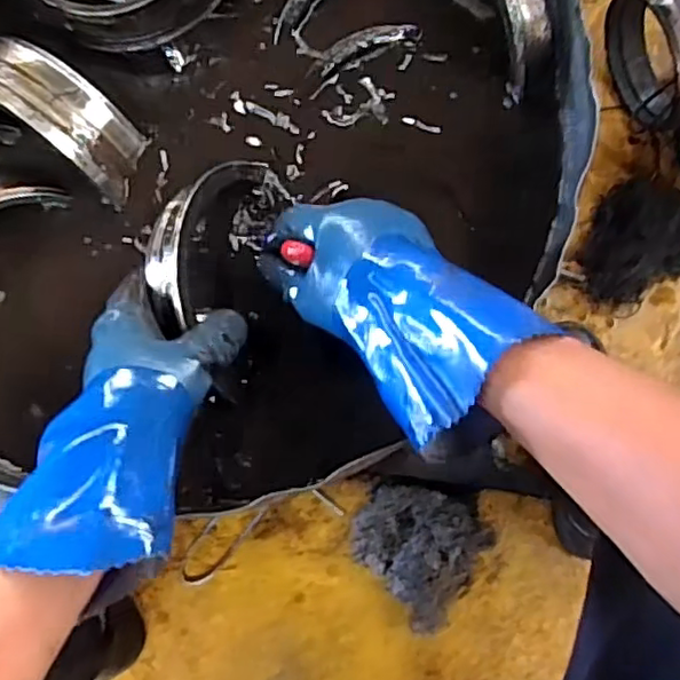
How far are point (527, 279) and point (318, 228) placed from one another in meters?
0.185

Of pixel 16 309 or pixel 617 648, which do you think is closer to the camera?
pixel 617 648

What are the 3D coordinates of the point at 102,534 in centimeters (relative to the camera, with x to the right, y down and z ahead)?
(-11.1, 9.0, 33.1)

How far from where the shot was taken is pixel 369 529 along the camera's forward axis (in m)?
0.818

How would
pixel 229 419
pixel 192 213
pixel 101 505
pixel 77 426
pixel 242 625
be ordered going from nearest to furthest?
1. pixel 101 505
2. pixel 77 426
3. pixel 192 213
4. pixel 229 419
5. pixel 242 625

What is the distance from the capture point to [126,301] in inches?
17.99

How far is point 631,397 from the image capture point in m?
0.324

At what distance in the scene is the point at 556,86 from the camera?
20.88 inches

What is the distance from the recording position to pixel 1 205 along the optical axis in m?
0.517

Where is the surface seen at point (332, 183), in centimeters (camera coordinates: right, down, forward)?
(-0.6, -12.2, 53.1)

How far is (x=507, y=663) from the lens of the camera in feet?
2.727

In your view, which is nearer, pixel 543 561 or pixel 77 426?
pixel 77 426

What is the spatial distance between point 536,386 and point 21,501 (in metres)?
0.260

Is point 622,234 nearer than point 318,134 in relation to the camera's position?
No

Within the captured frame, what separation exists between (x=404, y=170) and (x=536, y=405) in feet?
0.859

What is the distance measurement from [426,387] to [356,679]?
0.589 meters

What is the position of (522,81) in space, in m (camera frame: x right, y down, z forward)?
(0.139, -0.197, 0.513)

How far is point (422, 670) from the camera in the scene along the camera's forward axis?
0.830 metres

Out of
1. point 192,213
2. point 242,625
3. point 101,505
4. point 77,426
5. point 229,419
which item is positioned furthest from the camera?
point 242,625

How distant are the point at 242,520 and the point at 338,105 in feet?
1.686

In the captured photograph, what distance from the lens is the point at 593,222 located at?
892 millimetres

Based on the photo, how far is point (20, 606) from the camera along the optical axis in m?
0.341

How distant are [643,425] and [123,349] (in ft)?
0.955
